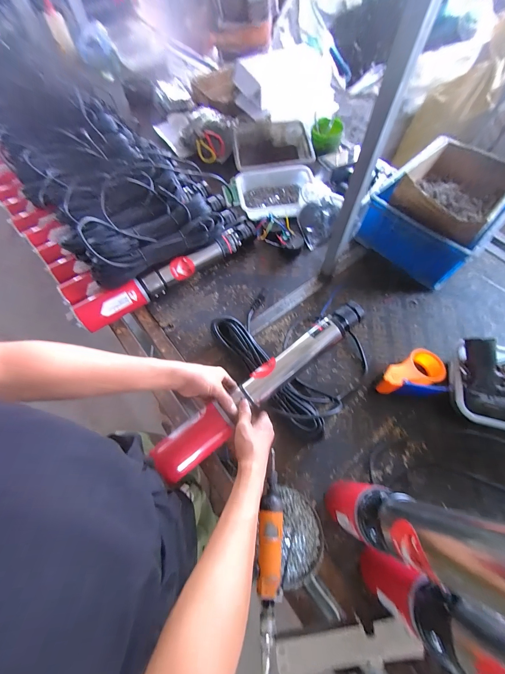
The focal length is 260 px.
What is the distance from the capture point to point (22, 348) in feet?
1.128

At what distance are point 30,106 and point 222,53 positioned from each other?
0.918 meters

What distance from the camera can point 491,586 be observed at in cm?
17.9

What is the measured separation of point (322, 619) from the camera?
1.405 feet

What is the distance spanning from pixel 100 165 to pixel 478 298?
1.182 m

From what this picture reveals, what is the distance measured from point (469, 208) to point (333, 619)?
100.9 cm

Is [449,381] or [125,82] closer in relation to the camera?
[449,381]

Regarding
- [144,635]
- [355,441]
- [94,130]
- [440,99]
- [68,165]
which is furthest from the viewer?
[440,99]

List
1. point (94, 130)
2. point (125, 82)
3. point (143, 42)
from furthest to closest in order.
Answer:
point (143, 42) > point (125, 82) > point (94, 130)

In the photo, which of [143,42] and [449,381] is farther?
[143,42]

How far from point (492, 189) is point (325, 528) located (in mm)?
1029

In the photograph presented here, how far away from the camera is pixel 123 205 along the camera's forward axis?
2.410ft

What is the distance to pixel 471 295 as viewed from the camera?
750mm

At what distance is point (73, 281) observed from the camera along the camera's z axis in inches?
25.34

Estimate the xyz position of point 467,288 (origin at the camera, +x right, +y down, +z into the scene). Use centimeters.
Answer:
(62.9, -14.1, 75.5)

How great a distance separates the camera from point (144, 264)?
645 mm

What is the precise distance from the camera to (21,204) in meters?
0.823

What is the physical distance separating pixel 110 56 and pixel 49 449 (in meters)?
1.962

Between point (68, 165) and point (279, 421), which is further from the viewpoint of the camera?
point (68, 165)

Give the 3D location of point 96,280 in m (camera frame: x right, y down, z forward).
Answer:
(-0.380, -0.138, 0.631)

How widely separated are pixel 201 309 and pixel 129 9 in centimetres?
187.9

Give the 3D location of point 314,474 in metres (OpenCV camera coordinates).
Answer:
(0.128, 0.282, 0.533)

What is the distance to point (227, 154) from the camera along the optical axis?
3.062 ft
